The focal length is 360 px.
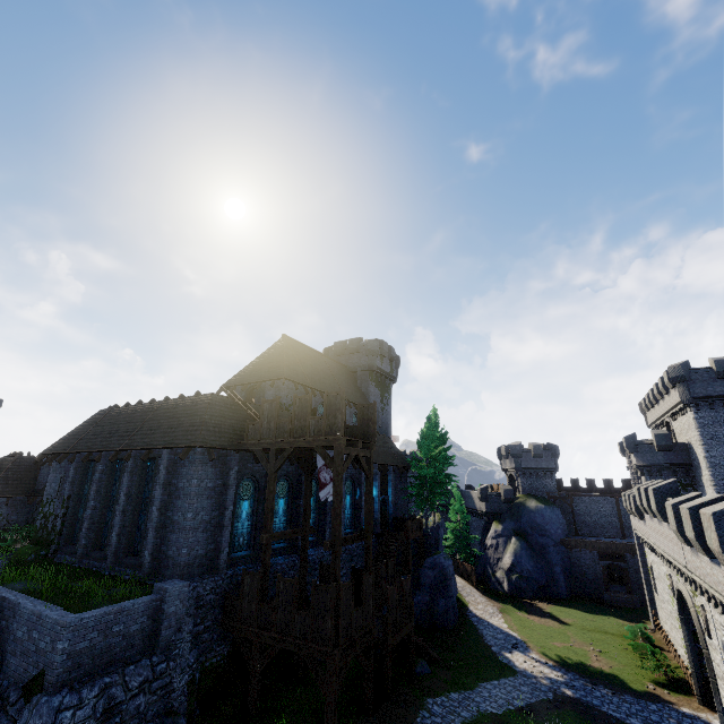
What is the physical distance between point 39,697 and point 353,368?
113 feet

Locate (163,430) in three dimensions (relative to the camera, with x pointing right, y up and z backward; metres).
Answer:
(-10.89, -3.75, -19.86)

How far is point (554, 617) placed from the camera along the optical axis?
34812mm

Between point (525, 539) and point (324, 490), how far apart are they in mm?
37049

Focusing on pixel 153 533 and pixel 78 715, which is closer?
pixel 78 715

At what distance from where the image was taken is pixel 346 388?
1501 inches

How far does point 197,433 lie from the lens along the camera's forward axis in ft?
59.4

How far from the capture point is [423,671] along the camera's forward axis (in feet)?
69.9

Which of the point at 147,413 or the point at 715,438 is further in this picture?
the point at 715,438

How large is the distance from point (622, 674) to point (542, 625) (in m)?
8.99

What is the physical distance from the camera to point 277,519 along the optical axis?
22.0 meters

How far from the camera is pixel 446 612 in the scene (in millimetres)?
31188

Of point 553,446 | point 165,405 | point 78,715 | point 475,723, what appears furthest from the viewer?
point 553,446

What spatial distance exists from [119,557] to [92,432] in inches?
370

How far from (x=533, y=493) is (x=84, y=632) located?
50.7m

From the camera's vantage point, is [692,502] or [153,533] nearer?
[692,502]

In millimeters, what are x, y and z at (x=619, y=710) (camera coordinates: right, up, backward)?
(14752, -20004, -20750)

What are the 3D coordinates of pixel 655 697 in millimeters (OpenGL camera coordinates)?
(17929, -20486, -22109)

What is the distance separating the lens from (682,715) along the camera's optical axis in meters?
20.4

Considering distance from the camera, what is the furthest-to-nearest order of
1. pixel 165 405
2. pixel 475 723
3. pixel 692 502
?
pixel 165 405 → pixel 475 723 → pixel 692 502

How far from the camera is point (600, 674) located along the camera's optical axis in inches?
971

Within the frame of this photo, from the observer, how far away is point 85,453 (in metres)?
22.6

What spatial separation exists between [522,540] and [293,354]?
3596 cm
